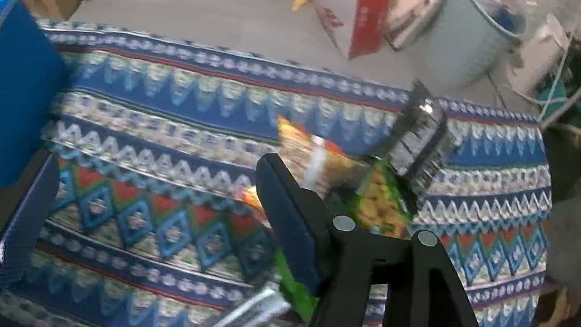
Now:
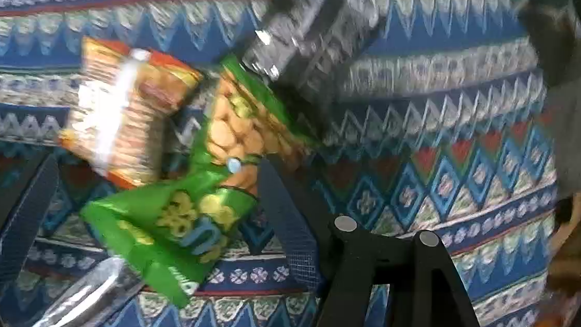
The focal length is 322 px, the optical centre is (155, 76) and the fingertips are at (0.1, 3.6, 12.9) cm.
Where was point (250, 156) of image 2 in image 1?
[386, 225]
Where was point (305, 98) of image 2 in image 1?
[412, 190]
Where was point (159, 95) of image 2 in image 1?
[333, 175]
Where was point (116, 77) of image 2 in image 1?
[311, 157]
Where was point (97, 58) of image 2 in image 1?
[296, 139]
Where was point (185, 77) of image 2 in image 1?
[348, 164]
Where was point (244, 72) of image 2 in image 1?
[385, 167]
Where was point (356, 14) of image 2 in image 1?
[452, 137]
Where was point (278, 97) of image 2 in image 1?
[397, 187]
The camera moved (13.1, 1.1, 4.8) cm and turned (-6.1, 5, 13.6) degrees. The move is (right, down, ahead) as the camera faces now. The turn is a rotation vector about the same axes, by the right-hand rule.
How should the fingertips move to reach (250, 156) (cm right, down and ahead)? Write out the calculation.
In image 1: (386, 225)
Lens distortion: too large to triangulate
Depth: about 15.4 cm
Right of the camera: about 4.8 cm
Down from the camera: about 4.1 cm
Offset = (right, down, depth) - fingertips = (4.8, 4.1, 15.4) - (0.1, 3.6, 12.9) = (4.7, 0.5, 2.5) cm
Between the fingers? no
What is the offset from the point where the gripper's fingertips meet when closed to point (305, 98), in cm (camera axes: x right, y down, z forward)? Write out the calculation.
In image 1: (412, 190)
Lens distortion: too large to triangulate
Depth: about 17.6 cm
Right of the camera: about 8.9 cm
Down from the camera: about 1.3 cm
Offset = (right, down, depth) - fingertips = (8.9, 1.3, 17.6) - (0.1, 3.6, 12.9) = (8.8, -2.3, 4.7) cm
Between the fingers? no
